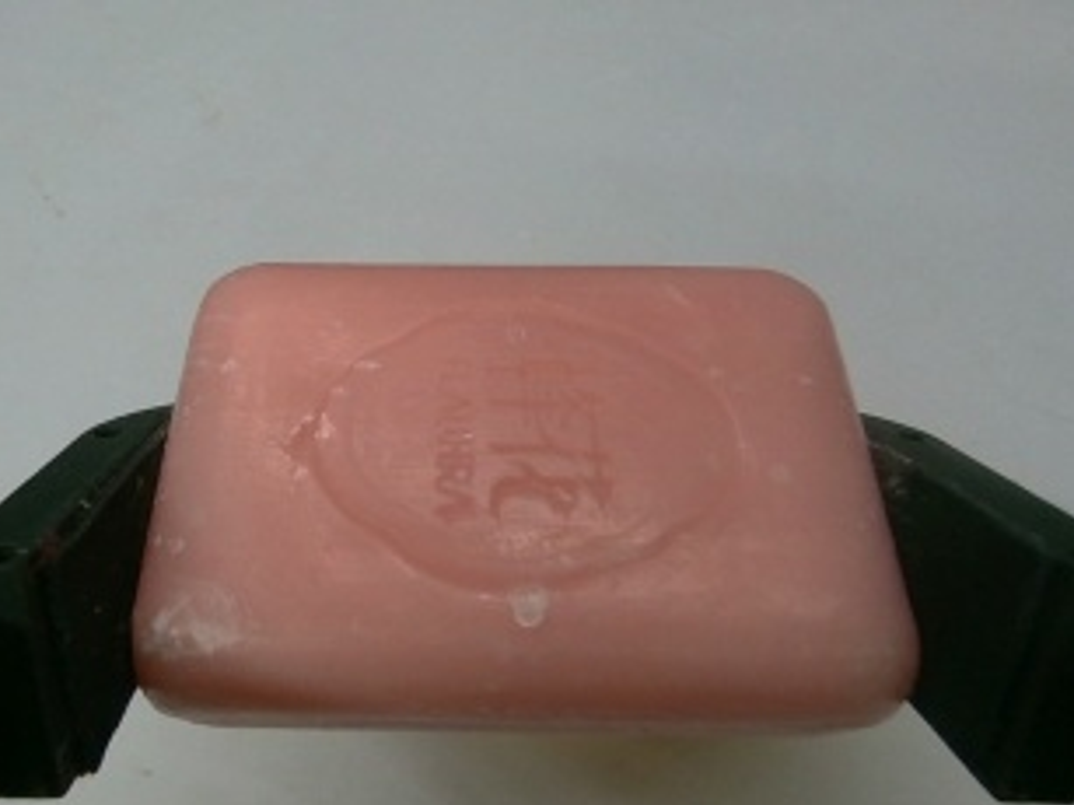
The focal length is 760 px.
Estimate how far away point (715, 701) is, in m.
0.070
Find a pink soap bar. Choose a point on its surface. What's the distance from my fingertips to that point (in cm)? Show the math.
Where the fingertips would meet: at (492, 463), depth: about 11.2 cm
Pink soap bar: at (519, 505), depth: about 7.5 cm
Ahead = object depth - fingertip depth = 7.5 - 11.2 = -3.7 cm
Right of the fingertips: about 0.0 cm
Down from the fingertips: about 0.2 cm
Total distance = sqrt(ahead^2 + right^2 + down^2) = sqrt((-3.7)^2 + 0.0^2 + 0.2^2) = 3.7 cm
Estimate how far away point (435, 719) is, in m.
0.071
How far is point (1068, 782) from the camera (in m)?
0.067
